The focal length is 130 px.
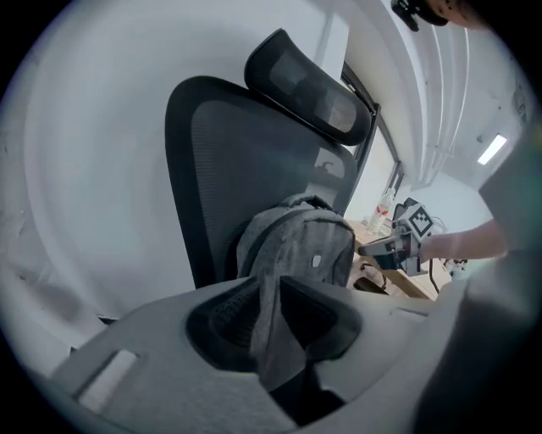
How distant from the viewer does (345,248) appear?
285 mm

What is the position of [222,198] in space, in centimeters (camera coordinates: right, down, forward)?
(-8.1, -2.8, 20.6)

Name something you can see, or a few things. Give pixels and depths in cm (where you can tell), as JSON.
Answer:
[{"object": "backpack", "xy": [301, 247], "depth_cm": 18.8}, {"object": "grey strap", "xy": [269, 340]}]

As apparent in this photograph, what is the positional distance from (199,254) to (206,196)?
101 millimetres

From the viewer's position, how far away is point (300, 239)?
0.18 meters

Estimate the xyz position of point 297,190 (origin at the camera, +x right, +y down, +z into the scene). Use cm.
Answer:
(6.3, -5.9, 29.1)

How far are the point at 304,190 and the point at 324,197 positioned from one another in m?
0.10

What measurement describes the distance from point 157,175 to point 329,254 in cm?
41.3

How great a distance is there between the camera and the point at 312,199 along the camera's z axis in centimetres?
24.2

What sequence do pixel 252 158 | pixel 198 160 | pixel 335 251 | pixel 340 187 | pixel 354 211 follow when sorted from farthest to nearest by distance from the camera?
pixel 354 211, pixel 340 187, pixel 335 251, pixel 252 158, pixel 198 160

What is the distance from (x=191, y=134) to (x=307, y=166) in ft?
0.81

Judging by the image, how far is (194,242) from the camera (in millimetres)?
190

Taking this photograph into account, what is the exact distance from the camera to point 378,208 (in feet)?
1.56

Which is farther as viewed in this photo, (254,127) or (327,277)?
(327,277)

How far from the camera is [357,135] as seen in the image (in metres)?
0.29

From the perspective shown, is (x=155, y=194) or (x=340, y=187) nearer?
(x=155, y=194)

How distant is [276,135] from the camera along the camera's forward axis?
226mm

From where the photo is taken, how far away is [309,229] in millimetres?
193
